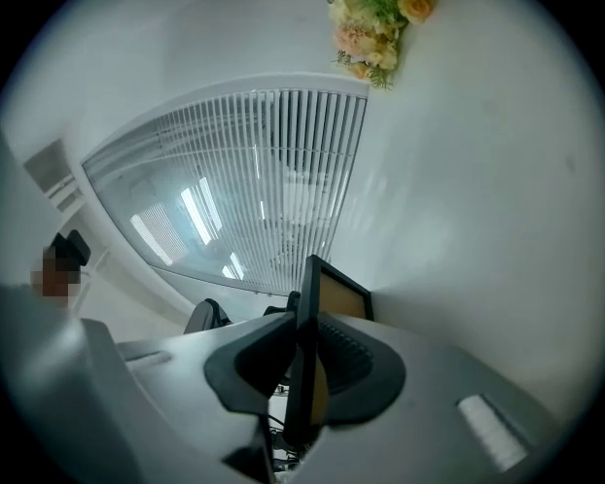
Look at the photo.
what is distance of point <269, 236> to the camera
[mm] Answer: About 645 mm
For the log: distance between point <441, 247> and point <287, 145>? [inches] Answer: About 16.6 in
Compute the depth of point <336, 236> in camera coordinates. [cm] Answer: About 53.6 cm
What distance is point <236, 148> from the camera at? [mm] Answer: About 384 mm
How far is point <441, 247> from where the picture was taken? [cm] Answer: About 8.6 cm
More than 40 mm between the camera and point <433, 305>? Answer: Yes
